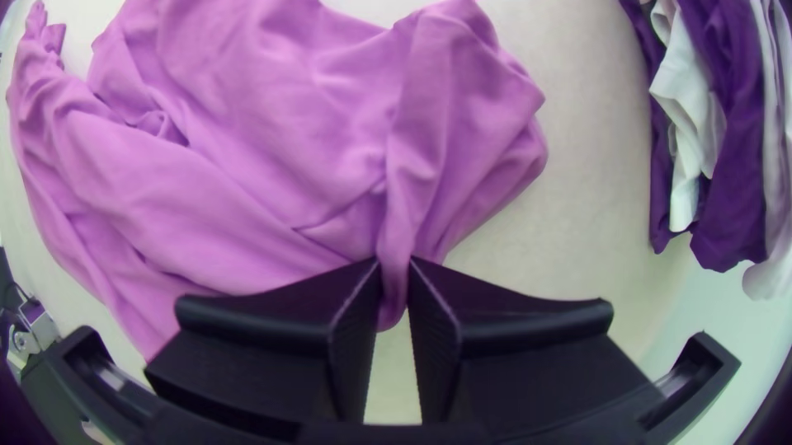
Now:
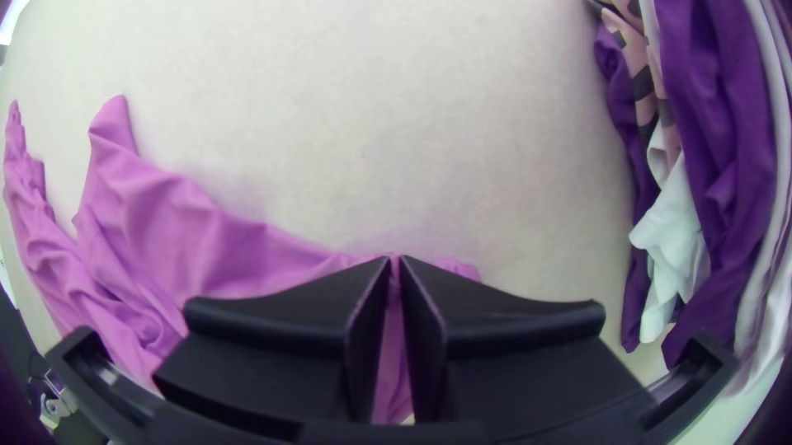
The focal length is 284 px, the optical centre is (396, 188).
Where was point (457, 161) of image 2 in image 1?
out of view
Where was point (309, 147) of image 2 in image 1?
out of view
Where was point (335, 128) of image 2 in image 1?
out of view
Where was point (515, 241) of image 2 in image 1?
[551, 58]
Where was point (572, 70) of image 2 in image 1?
out of view
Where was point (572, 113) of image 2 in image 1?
out of view
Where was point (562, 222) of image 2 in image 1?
[589, 59]
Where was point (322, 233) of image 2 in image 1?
[378, 10]
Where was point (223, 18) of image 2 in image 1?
out of view
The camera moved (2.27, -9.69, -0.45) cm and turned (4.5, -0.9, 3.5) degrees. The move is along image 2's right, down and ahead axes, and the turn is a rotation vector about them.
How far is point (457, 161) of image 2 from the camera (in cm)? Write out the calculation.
Same point in image 1: out of view, so can't triangulate
Estimated depth ≈ 13.0 cm
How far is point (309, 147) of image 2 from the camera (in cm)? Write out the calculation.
Same point in image 1: out of view, so can't triangulate
Estimated depth ≈ 12.2 cm
